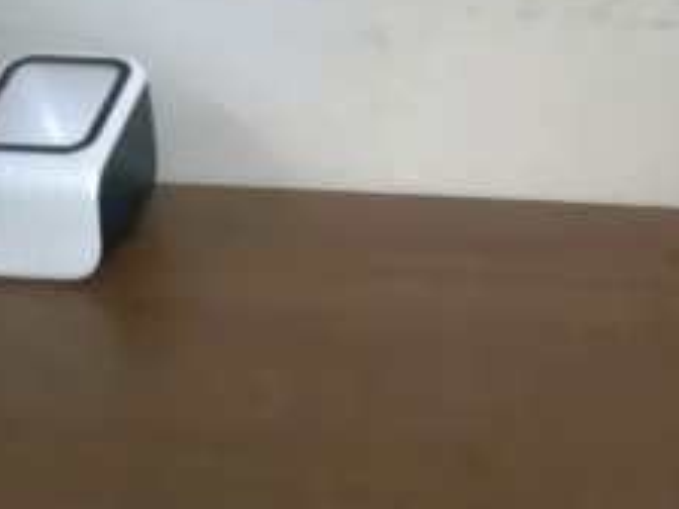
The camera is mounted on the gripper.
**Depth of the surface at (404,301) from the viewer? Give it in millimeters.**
513 mm

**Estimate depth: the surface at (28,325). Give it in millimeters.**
504 mm

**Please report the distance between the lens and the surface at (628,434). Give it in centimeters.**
40 cm

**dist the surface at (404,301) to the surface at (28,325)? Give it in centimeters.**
19 cm

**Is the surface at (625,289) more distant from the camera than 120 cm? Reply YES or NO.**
NO

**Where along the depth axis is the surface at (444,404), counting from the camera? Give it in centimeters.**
43 cm

